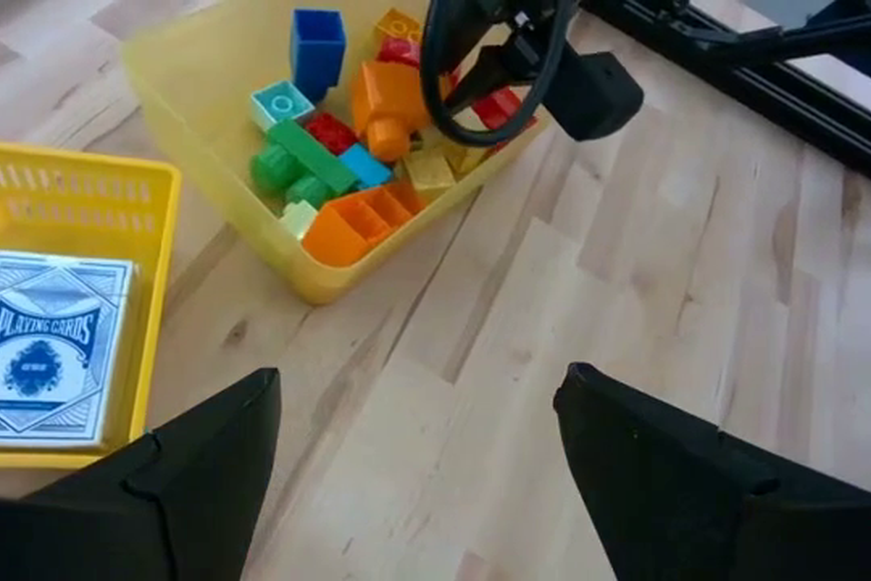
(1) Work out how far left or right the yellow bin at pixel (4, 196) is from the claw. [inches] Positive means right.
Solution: -8.1
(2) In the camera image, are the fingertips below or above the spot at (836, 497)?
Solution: above
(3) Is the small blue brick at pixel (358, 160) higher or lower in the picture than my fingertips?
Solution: higher
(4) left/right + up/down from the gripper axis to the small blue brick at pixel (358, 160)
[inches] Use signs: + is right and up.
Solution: [-0.8, 0.9]
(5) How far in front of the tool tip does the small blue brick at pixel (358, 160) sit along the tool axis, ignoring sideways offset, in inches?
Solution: 9.7
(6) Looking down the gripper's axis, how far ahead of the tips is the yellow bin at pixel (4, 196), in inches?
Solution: 7.1
